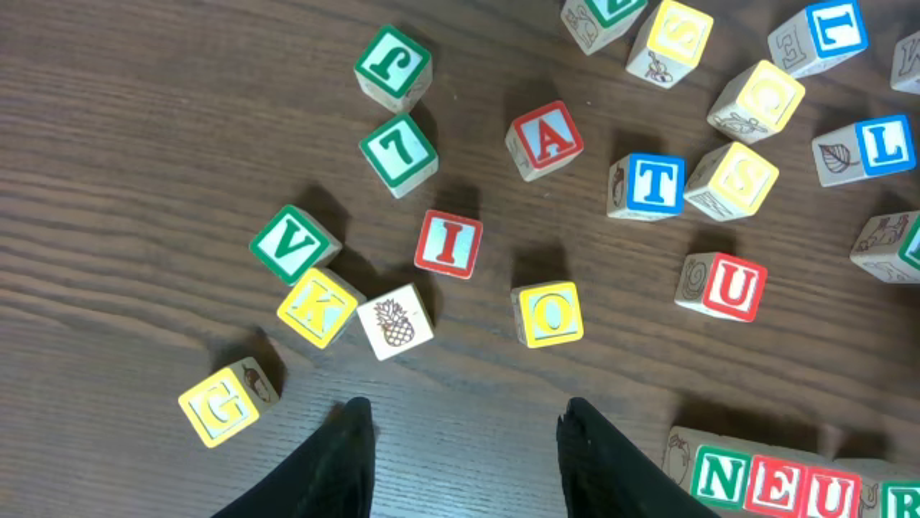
breadth of the pineapple-picture cube (cm) = 3
depth to the pineapple-picture cube (cm) = 23
